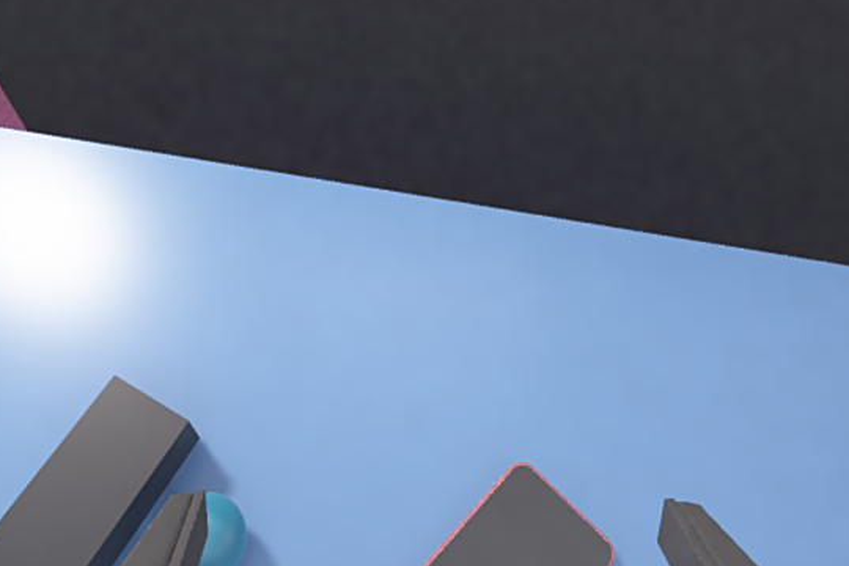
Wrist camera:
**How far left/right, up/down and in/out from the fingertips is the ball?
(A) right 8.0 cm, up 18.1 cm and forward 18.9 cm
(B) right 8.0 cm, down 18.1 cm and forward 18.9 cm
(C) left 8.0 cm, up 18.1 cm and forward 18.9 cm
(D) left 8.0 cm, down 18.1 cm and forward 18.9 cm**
D

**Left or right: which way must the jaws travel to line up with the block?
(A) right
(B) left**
B

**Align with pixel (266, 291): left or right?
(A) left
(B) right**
A

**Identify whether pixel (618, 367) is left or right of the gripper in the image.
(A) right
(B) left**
A

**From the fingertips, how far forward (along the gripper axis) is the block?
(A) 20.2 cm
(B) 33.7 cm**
A

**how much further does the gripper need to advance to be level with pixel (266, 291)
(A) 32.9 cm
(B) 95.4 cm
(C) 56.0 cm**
A

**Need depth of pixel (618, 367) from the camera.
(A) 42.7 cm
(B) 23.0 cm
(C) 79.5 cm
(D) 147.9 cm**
A

